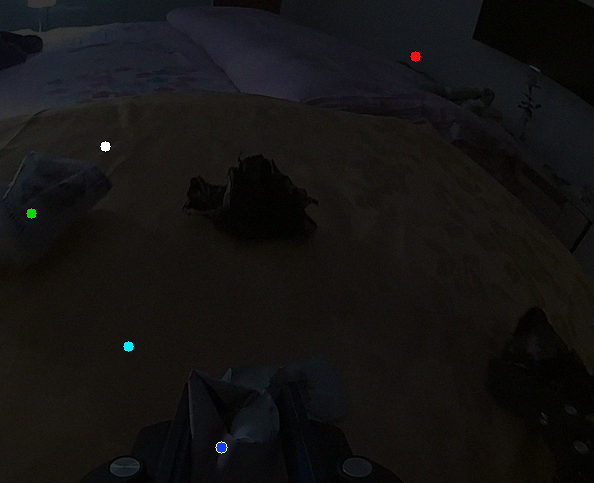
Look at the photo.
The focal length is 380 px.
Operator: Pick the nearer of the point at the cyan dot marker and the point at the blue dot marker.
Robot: point at the blue dot marker
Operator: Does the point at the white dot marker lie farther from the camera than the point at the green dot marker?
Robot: yes
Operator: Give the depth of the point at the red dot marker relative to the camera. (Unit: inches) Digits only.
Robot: 98.3
